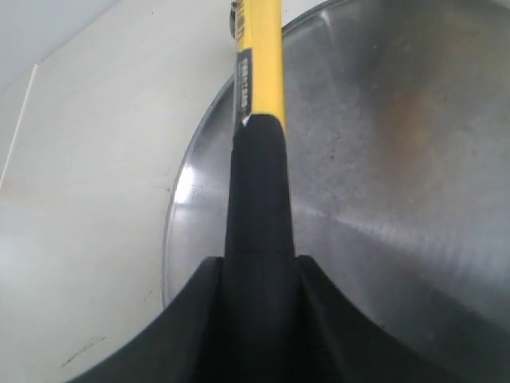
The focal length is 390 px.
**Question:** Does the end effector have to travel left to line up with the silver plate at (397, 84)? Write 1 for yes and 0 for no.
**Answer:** 0

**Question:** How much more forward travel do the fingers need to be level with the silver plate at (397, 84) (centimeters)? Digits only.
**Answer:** 6.9

